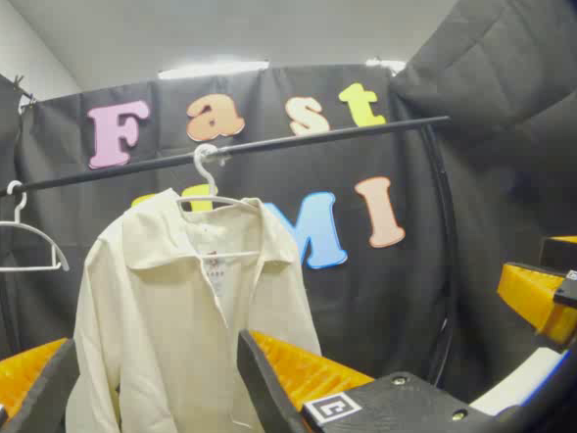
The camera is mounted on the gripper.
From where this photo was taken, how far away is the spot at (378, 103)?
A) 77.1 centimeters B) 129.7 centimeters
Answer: B
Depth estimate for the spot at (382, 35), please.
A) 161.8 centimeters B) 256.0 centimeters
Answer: B
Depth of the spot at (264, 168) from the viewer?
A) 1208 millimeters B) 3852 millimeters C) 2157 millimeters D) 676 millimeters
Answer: A
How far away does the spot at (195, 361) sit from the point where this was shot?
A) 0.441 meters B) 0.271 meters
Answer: A
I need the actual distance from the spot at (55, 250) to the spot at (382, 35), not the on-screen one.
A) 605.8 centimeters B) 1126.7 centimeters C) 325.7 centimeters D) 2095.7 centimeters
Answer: C
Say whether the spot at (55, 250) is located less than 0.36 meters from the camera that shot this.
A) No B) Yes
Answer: A
